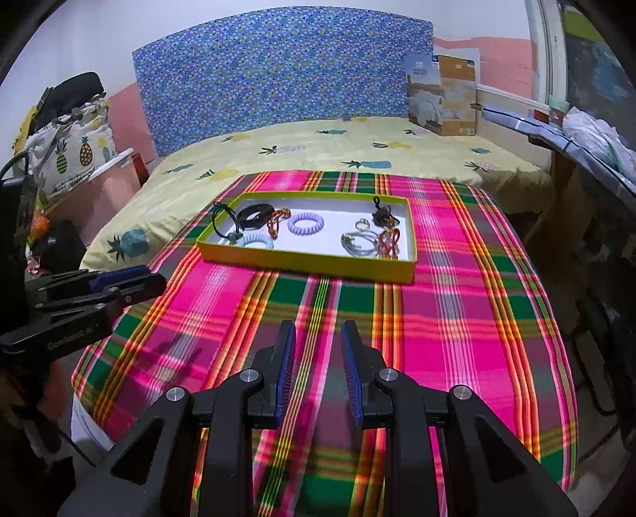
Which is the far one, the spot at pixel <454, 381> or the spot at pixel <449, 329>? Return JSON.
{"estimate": "spot at pixel <449, 329>"}
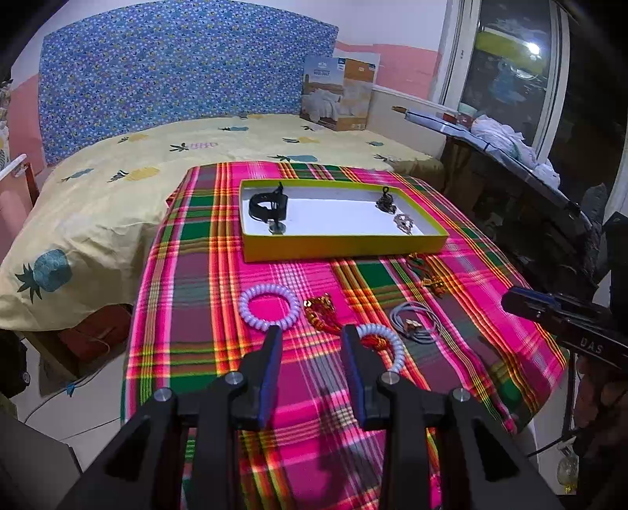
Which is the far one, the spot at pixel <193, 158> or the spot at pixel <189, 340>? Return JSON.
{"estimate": "spot at pixel <193, 158>"}
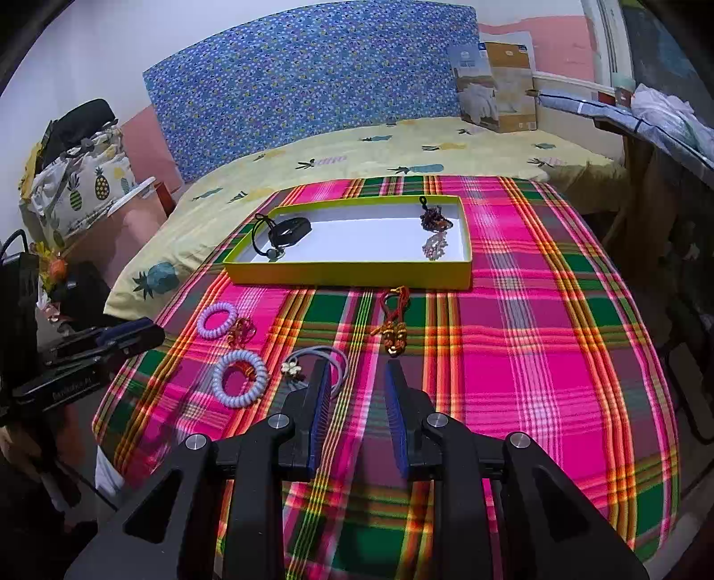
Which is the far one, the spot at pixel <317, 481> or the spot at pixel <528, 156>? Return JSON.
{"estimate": "spot at pixel <528, 156>"}
